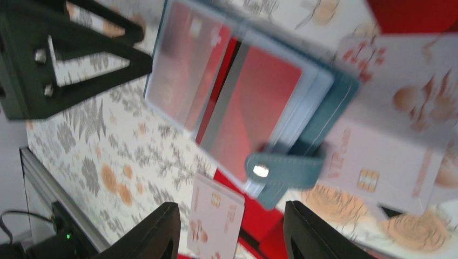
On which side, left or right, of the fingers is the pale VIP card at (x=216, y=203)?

left

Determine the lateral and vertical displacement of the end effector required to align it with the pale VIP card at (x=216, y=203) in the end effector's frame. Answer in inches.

left by 0.6, down by 2.8

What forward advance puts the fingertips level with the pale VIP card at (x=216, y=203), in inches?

3.2

